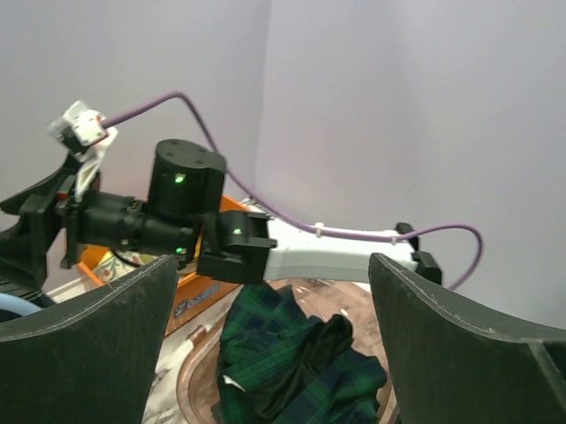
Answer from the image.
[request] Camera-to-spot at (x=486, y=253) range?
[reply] 79.7 cm.
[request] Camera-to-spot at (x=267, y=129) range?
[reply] 109.4 cm.
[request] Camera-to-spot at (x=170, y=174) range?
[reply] 30.4 cm.
